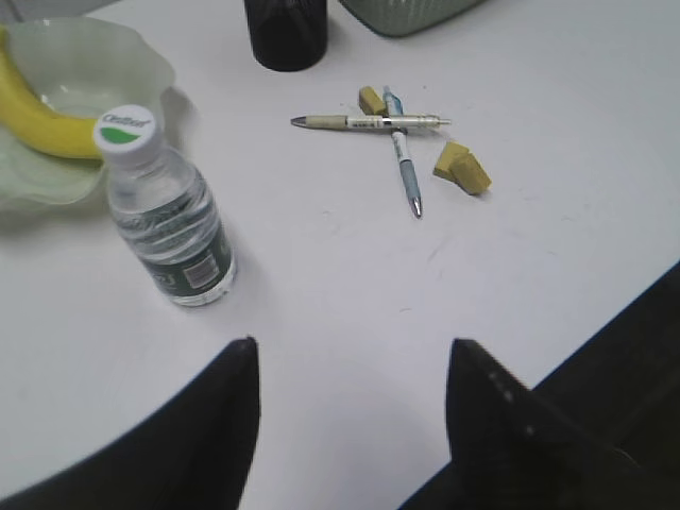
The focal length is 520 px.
**gripper pushed 600 mm where it points... still short of the pen near [343, 122]?**
no

**offset fingertips→the dull yellow eraser near [372, 103], gripper frame, all three axes
Use mm.**
right 24, up 18 and forward 383

**Is the separation between the bottle near [164, 209] and the tool tip below 100 mm?**
no

**Tell me how much farther the gripper must advance to line up with the small yellow block near [457, 165]. Use mm. Just the number.**
323

**How big is the gap between the gripper tips and the banana? Use mm. Just the number.**
415

**How much left-right adjustment before the fingers are lined up with the pen near [343, 122]? Use mm.**
left 2

**Before grasping the small yellow block near [457, 165], should you move the gripper right?**
yes

